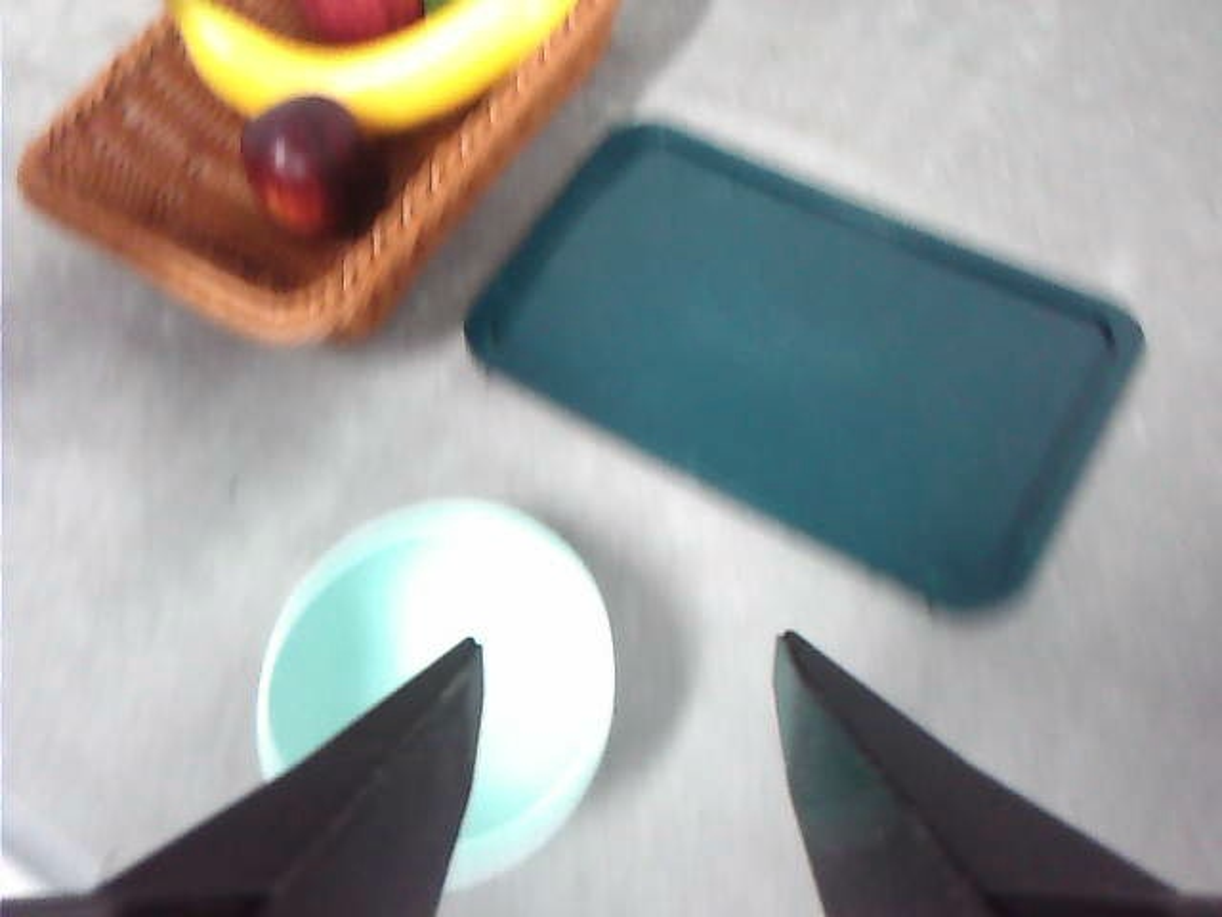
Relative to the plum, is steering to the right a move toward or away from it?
away from
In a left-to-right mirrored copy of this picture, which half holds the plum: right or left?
right
